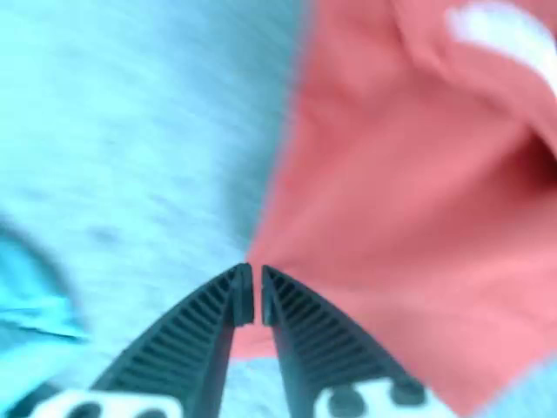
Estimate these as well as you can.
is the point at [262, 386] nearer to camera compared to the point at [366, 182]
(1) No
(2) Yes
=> (1)
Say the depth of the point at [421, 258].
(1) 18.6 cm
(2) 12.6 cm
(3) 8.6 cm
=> (1)
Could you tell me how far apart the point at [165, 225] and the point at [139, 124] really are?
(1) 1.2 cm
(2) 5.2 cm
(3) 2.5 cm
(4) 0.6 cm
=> (2)
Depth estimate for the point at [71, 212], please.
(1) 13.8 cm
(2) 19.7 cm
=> (2)
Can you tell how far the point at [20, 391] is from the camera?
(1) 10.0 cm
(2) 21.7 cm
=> (2)
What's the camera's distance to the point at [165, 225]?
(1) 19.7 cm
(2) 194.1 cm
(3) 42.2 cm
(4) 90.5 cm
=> (1)
